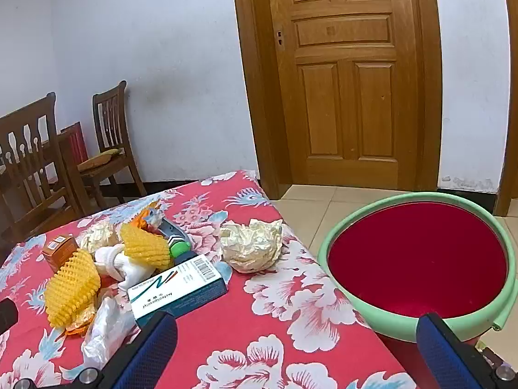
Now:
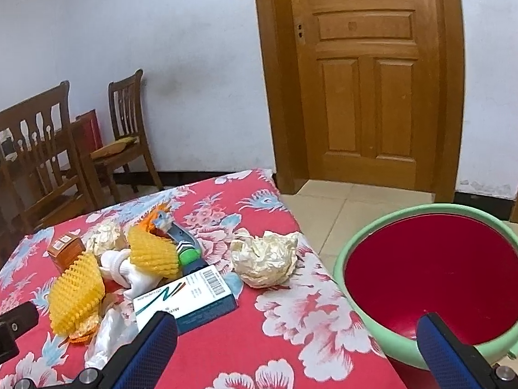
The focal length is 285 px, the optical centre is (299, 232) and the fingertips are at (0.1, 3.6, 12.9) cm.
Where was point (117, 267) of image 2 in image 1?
[111, 260]
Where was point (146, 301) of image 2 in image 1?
[140, 289]
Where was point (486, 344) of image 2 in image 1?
[469, 315]
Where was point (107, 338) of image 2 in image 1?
[103, 324]
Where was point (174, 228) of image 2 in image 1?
[164, 223]
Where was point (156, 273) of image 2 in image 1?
[149, 263]
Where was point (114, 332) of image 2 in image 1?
[110, 318]
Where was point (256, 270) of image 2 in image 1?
[244, 254]
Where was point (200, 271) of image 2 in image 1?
[191, 260]
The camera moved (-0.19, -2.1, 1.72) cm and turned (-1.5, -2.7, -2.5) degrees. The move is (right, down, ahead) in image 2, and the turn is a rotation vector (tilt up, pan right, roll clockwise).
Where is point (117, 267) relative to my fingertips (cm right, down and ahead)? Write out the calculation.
Same point in image 1: (111, 260)
Lens distortion: too large to triangulate
Estimated depth ≈ 24.4 cm
Right of the camera ≈ -18.4 cm
Down from the camera ≈ 3.5 cm
From the fingertips = (right, down, depth) - fingertips = (-18.4, 3.5, 24.4) - (0.1, 3.6, 12.9) = (-18.5, -0.1, 11.5) cm
Between the fingers? no
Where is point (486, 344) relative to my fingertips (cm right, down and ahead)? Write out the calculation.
Same point in image 1: (469, 315)
Lens distortion: too large to triangulate
Estimated depth ≈ 19.3 cm
Right of the camera ≈ 16.2 cm
Down from the camera ≈ 9.7 cm
From the fingertips = (right, down, depth) - fingertips = (16.2, 9.7, 19.3) - (0.1, 3.6, 12.9) = (16.1, 6.1, 6.4) cm
Between the fingers? no
